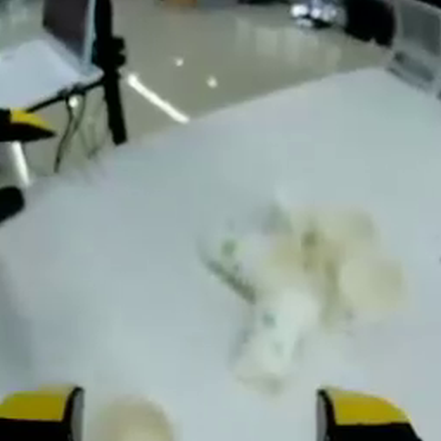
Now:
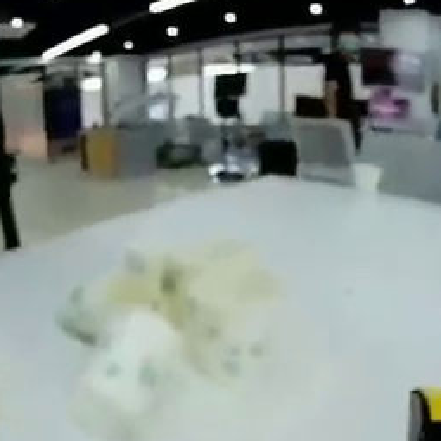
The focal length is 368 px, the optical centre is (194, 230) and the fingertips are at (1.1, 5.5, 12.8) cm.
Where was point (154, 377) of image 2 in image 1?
[302, 347]
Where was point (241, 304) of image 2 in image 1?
[378, 296]
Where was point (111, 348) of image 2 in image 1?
[275, 327]
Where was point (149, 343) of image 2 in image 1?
[301, 317]
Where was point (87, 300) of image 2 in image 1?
[242, 257]
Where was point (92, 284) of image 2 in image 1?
[246, 242]
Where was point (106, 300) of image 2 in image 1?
[264, 264]
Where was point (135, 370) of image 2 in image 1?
[292, 345]
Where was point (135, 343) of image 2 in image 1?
[292, 319]
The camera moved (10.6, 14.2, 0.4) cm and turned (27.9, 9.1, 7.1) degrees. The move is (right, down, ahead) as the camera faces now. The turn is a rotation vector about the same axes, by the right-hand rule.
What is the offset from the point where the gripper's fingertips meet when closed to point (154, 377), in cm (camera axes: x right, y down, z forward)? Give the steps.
Match in image 1: (302, 347)
Lens distortion: significant, but it mostly cancels in the depth
With the camera's turn undone = (302, 347) rotated by (-27.9, -9.1, -7.1) degrees = (295, 574)
Disparity in y = 574 - 377 = 197 px
Pixels from centre = 574 - 230 = 344 px
Depth = (focal length * move down - pixels from centre * move ahead) / disparity = (368 * 14.2 - 344 * 0.4) / 197 = (5225.6 - 137.6) / 197 = 5088 / 197 = 25.8 cm
Right of the camera ~ -3.0 cm
Down from the camera ~ 11.0 cm
Offset = (right, down, depth) - fingertips = (-3.0, 11.0, 25.8) - (1.1, 5.5, 12.8) = (-4.1, 5.5, 13.0) cm
Between the fingers? no
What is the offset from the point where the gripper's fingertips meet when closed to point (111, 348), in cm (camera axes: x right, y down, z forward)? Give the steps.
Match in image 1: (275, 327)
Lens distortion: small
With the camera's turn undone = (275, 327) rotated by (-27.9, -9.1, -7.1) degrees = (257, 550)
Disparity in y = 550 - 348 = 202 px
Pixels from centre = 550 - 230 = 320 px
Depth = (focal length * move down - pixels from centre * move ahead) / disparity = (368 * 14.2 - 320 * 0.4) / 202 = (5225.6 - 128) / 202 = 5097.6 / 202 = 25.2 cm
Right of the camera ~ -6.0 cm
Down from the camera ~ 8.5 cm
Offset = (right, down, depth) - fingertips = (-6.0, 8.5, 25.2) - (1.1, 5.5, 12.8) = (-7.1, 3.0, 12.4) cm
Between the fingers? no
